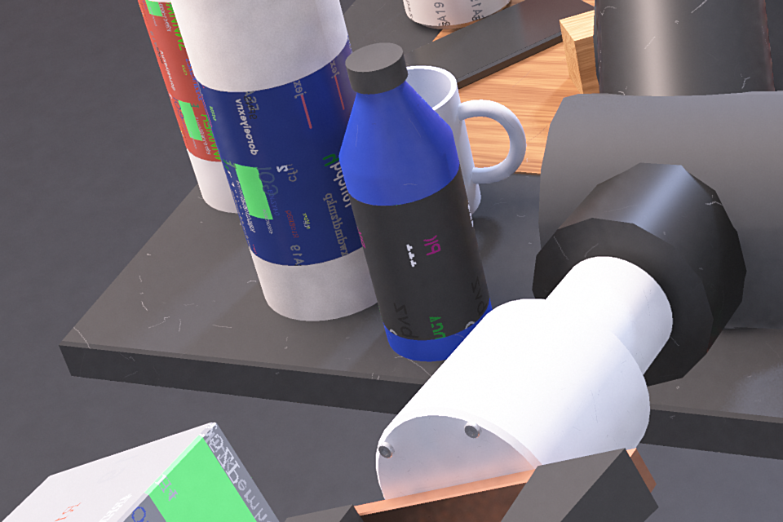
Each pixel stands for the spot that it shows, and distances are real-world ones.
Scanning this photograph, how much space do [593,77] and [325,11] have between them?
28.0 centimetres

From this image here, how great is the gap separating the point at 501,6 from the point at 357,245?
1.170 feet

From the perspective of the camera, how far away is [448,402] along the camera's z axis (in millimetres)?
465

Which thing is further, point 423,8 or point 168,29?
point 423,8

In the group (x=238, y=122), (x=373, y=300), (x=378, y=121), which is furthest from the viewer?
(x=373, y=300)

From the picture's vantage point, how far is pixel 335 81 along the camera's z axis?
2.915ft

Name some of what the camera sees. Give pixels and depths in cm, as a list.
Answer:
- bottle (411,210): 84.8 cm

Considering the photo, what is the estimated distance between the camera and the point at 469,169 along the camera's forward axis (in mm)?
1007

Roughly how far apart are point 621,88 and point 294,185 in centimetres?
32.5

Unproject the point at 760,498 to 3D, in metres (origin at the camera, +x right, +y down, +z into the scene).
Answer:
(0.467, 0.301, 2.073)

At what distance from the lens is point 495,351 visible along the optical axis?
1.589 ft

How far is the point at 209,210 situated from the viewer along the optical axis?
3.577 ft

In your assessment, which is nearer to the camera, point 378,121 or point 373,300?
point 378,121

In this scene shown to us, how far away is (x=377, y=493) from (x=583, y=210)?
1.713 m

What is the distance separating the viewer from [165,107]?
3333 millimetres

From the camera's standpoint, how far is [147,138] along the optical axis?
3.238 metres

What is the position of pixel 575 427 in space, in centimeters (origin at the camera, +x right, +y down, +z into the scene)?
(5.3, 4.8, 47.0)

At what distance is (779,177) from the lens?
0.554m
